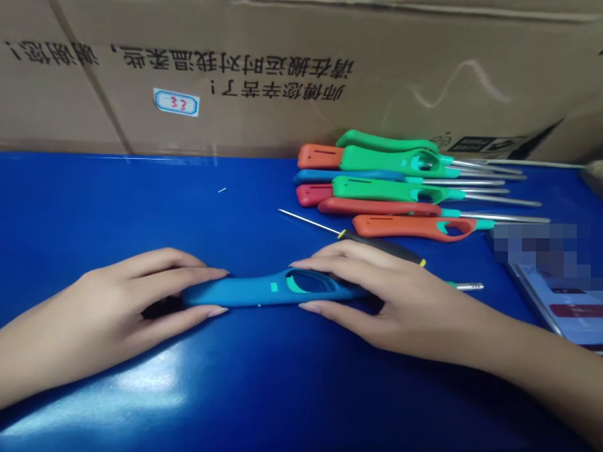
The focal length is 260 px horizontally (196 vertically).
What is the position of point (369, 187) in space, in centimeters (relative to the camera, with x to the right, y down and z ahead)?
(6.7, -5.1, 30.2)

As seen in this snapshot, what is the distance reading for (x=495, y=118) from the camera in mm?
373

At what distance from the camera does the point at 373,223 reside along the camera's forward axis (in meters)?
0.287

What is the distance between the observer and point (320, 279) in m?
0.235

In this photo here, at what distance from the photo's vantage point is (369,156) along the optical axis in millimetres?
331

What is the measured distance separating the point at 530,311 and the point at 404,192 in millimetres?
188

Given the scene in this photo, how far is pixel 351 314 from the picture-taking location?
0.639ft

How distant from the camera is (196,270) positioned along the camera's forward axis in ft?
0.572

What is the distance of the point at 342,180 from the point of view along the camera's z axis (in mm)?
296

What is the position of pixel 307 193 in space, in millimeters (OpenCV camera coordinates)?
(5, -45, 304)

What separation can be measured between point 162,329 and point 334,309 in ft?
0.416

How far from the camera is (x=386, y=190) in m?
0.310

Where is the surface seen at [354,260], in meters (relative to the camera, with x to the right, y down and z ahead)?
(0.038, 0.035, 0.204)

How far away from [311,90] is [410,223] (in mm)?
201

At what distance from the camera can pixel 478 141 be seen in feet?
1.348

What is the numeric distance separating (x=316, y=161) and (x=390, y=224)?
0.127 metres
